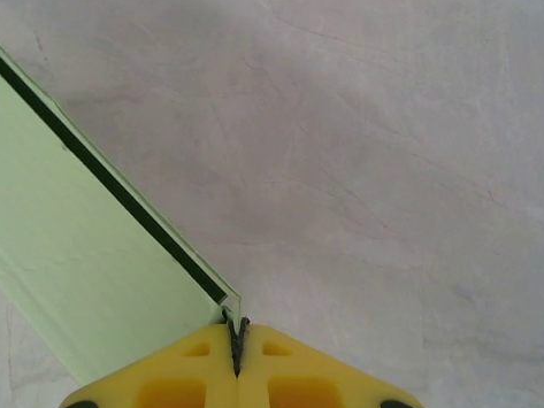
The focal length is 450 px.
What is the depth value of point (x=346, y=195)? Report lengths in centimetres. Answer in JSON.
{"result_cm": 25.7}
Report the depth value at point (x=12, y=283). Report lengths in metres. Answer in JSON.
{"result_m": 0.115}
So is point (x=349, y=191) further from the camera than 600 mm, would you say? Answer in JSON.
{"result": false}
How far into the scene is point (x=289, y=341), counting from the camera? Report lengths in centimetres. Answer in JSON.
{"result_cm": 8.3}
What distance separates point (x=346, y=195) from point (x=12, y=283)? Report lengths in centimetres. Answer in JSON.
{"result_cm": 18.2}
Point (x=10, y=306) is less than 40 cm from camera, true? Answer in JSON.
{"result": true}
